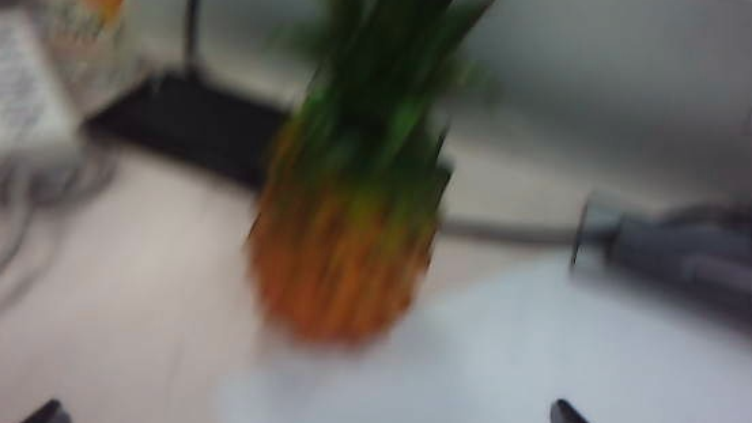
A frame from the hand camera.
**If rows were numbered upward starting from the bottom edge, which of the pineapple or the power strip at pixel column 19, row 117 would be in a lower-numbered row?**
the pineapple

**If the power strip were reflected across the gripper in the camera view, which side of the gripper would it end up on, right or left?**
right

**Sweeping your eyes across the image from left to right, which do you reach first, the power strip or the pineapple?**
the power strip

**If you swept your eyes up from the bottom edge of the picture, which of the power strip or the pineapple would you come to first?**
the pineapple

